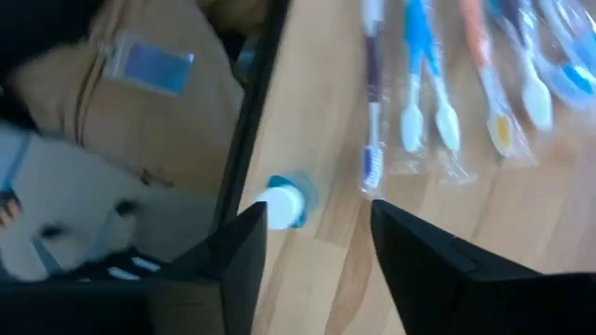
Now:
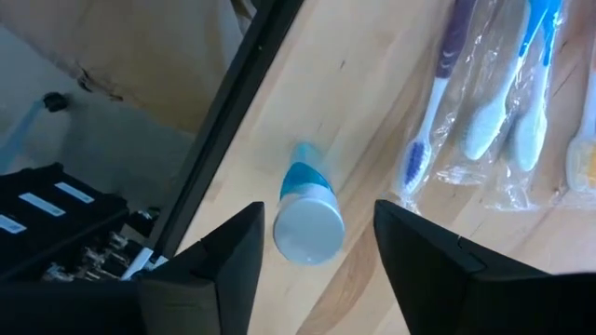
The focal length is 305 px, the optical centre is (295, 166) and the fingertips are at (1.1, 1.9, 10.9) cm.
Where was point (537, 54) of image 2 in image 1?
[428, 69]
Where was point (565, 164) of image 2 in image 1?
[491, 139]
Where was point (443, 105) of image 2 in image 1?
[380, 120]
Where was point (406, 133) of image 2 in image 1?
[360, 145]
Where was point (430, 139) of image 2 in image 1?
[376, 144]
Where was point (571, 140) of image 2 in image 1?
[486, 120]
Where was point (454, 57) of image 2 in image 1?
[376, 87]
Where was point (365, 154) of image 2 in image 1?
[338, 168]
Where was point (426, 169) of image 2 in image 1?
[382, 167]
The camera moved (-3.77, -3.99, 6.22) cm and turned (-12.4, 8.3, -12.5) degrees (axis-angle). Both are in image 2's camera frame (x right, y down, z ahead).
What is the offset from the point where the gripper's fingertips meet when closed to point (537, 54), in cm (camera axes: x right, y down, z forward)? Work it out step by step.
Same point in image 1: (428, 69)
Lens distortion: small
Corrected for the turn = (428, 69) rotated by (12.4, -8.3, 12.5) degrees = (412, 27)
Shift in x = 412 - 537 = -125 px
Pixels from centre = 412 - 295 = 117 px
Depth = (focal length * move right - pixels from centre * move ahead) / shift = (305 * (-3.77) - 117 * 6.22) / (-125) = (-1149.85 - 727.74) / (-125) = -1877.59 / (-125) = 15.0 cm
Right of the camera ≈ 12.1 cm
Down from the camera ≈ -5.6 cm
Offset = (right, down, depth) - fingertips = (12.1, -5.6, 15.0) - (1.1, 1.9, 10.9) = (11.0, -7.5, 4.1) cm
Between the fingers? no
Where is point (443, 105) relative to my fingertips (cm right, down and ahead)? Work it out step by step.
Same point in image 1: (380, 120)
Lens distortion: small
Corrected for the turn = (380, 120) rotated by (12.4, -8.3, 12.5) degrees = (352, 68)
Shift in x = 352 - 443 = -91 px
Pixels from centre = 352 - 295 = 57 px
Depth = (focal length * move right - pixels from centre * move ahead) / shift = (305 * (-3.77) - 57 * 6.22) / (-91) = (-1149.85 - 354.54) / (-91) = -1504.39 / (-91) = 16.5 cm
Right of the camera = (x - centre x) * depth / focal length = (443 - 295) * 16.5 / 305 = 8.0 cm
Down from the camera = (y - centre y) * depth / focal length = (105 - 166) * 16.5 / 305 = -3.3 cm
Offset = (right, down, depth) - fingertips = (8.0, -3.3, 16.5) - (1.1, 1.9, 10.9) = (6.9, -5.2, 5.6) cm
Between the fingers? no
